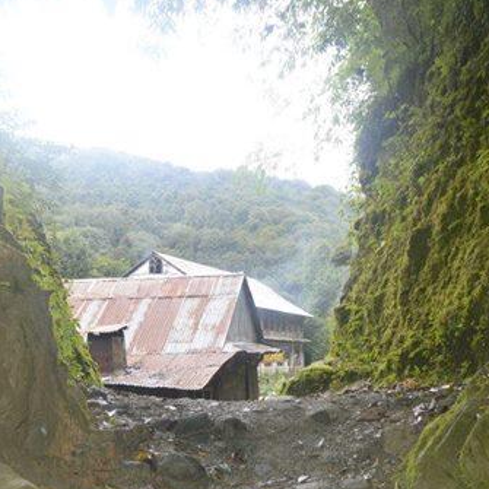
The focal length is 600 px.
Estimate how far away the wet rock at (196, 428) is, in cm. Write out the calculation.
Edge pixels: (172, 427), (214, 427)
True size ~ 38.3 cm
Apparent size = 214 - 172 = 42 px
Distance = focal length * true size / apparent size = 600 * 38.3 / 42 = 547.1 cm
